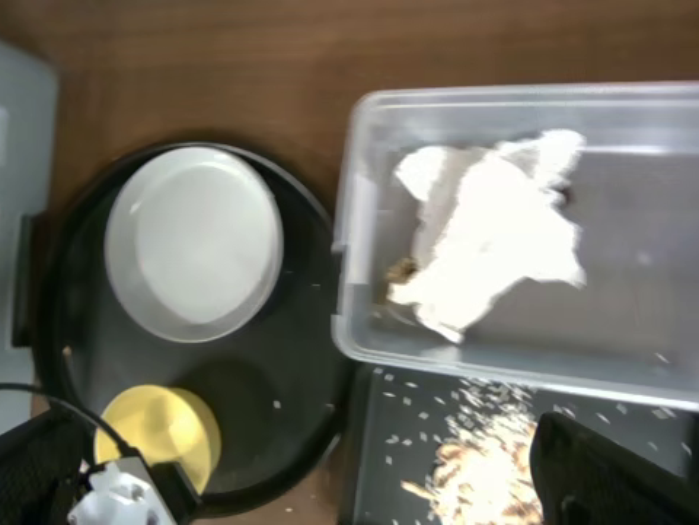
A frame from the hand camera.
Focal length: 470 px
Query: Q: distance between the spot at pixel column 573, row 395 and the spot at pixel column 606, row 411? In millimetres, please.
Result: The distance from the spot at pixel column 573, row 395 to the spot at pixel column 606, row 411 is 26 millimetres.
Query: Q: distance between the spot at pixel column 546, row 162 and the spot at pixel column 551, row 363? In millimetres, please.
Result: The distance from the spot at pixel column 546, row 162 to the spot at pixel column 551, row 363 is 147 millimetres.
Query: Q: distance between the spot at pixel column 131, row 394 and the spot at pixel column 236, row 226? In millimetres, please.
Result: The distance from the spot at pixel column 131, row 394 to the spot at pixel column 236, row 226 is 185 millimetres.
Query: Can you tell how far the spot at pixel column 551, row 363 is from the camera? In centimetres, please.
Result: The spot at pixel column 551, row 363 appears at a camera distance of 36.0 centimetres.
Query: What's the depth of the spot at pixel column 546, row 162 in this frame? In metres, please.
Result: The spot at pixel column 546, row 162 lies at roughly 0.359 metres from the camera.
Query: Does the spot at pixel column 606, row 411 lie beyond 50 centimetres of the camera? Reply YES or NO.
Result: NO
